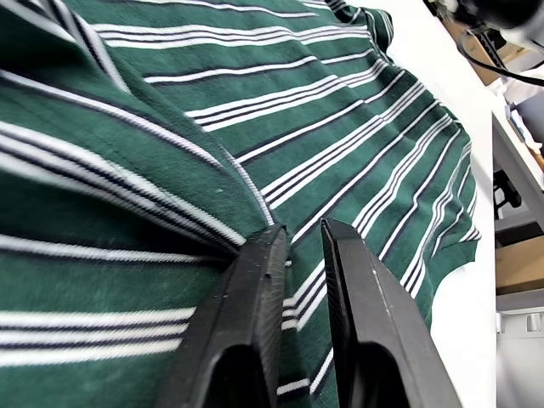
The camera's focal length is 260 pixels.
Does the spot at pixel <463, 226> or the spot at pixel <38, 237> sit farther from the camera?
spot at pixel <463, 226>
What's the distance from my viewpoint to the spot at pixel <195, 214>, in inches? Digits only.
3.1
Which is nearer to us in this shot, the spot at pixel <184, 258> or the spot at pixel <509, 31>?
spot at pixel <184, 258>
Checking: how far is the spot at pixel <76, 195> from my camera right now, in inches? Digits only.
2.8
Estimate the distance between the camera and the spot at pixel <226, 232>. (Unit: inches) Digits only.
3.3
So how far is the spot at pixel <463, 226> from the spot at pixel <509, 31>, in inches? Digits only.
7.3
